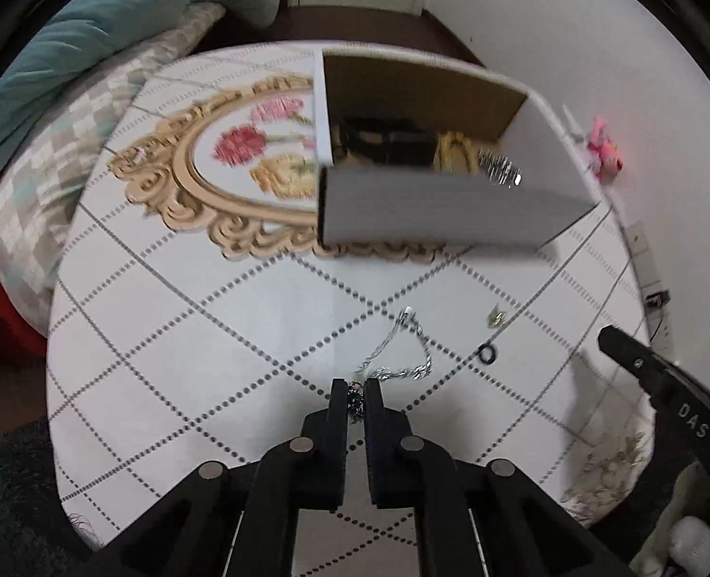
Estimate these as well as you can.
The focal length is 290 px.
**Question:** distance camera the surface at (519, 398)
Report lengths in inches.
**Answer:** 6.7

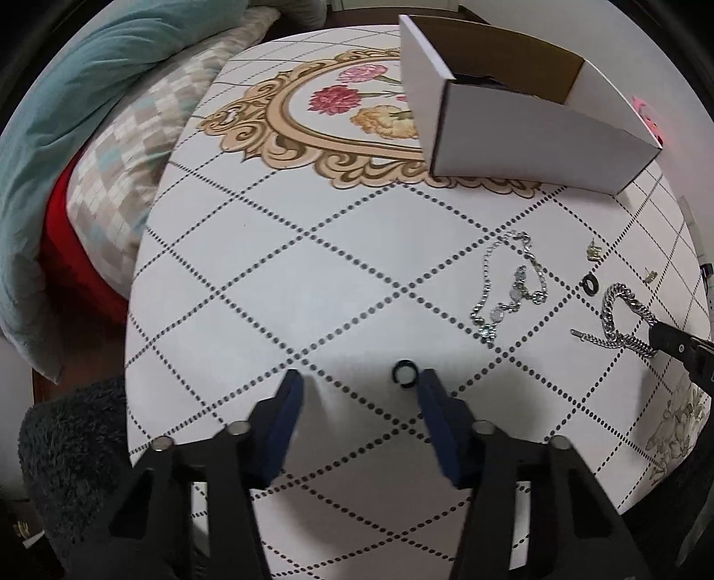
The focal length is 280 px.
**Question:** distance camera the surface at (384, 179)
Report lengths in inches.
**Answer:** 6.0

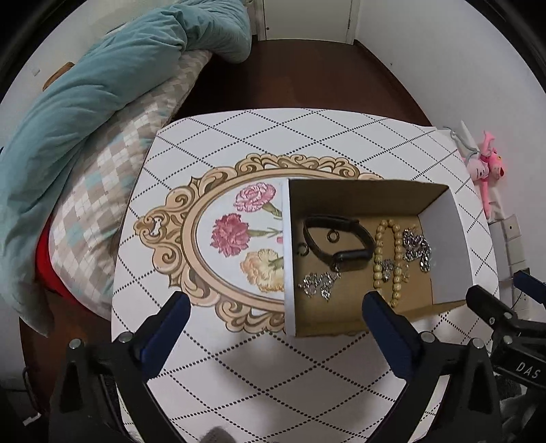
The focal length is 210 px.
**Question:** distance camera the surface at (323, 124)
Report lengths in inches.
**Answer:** 11.0

